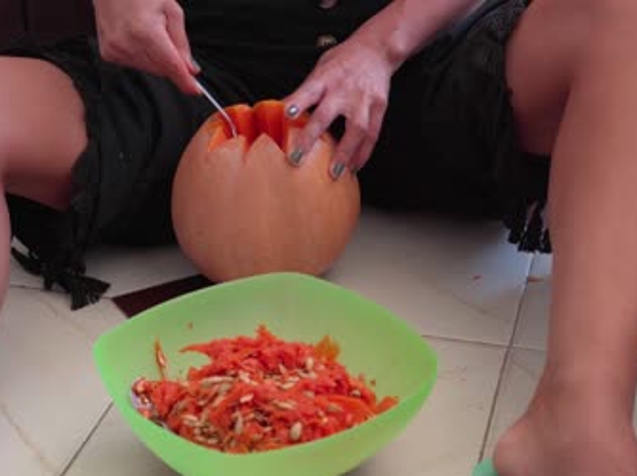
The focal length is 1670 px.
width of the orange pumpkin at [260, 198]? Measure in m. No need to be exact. ~0.20m
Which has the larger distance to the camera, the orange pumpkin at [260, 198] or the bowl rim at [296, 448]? The orange pumpkin
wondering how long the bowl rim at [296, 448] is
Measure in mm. ~306mm
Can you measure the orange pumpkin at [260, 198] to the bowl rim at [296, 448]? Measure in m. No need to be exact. ~0.42m
